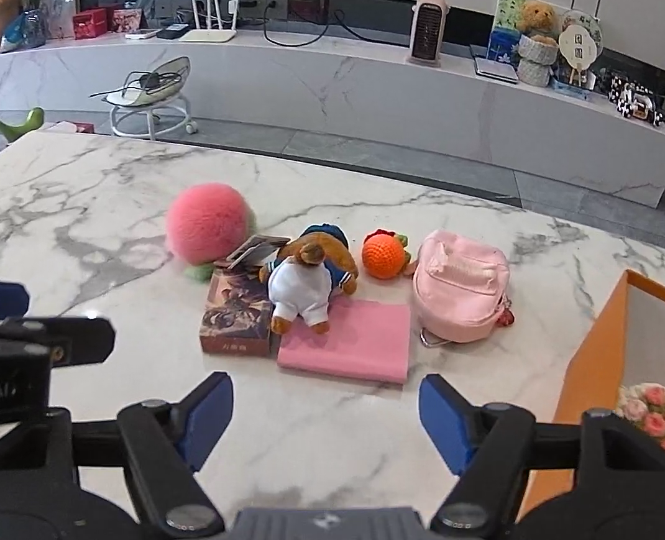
The range from the camera to the flat pink book at (x=347, y=343) is 0.384 metres.
The range from the camera to the white marble counter at (x=89, y=227) is 0.514 metres.
The range from the camera to the orange cardboard box at (x=595, y=351) is 0.308 metres.
The range from the camera to pixel (x=610, y=284) is 0.500 metres.
The range from the camera to pixel (x=435, y=66) is 1.401 metres.
The range from the camera to pixel (x=608, y=220) is 1.368 metres.
